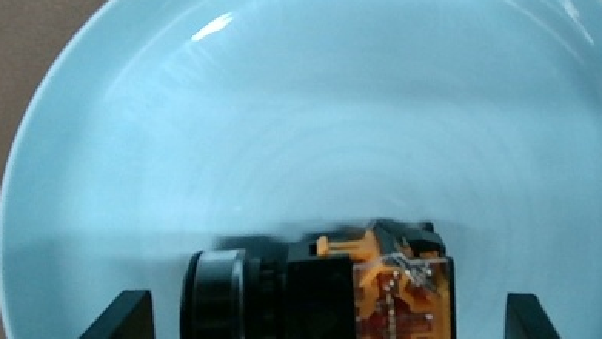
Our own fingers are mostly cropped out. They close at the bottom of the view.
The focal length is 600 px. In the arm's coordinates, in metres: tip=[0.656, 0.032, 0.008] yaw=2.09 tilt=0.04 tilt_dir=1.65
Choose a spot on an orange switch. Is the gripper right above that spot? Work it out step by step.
Orange switch: pixel (331, 319)
Spot straight below the gripper: (329, 326)
Offset right in the image ≈ 0.001 m
Offset up in the image ≈ 0.011 m
Image right, in the arm's axes = (cos(yaw), sin(yaw)) = (cos(2.09), sin(2.09)) = (-0.496, 0.868)
Image up, in the arm's axes = (-sin(yaw), cos(yaw)) = (-0.868, -0.496)
Move = offset right · image right + offset up · image up = 0.001 · (-0.496, 0.868) + 0.011 · (-0.868, -0.496) = (-0.010, -0.005) m
New position = tip + move = (0.656, 0.032) + (-0.010, -0.005) = (0.646, 0.027) m
Distance to move = √((-0.010)² + (-0.005)²) = 0.011 m
Lined up (within 0.02 m)? 0.011 < 0.02, so yes
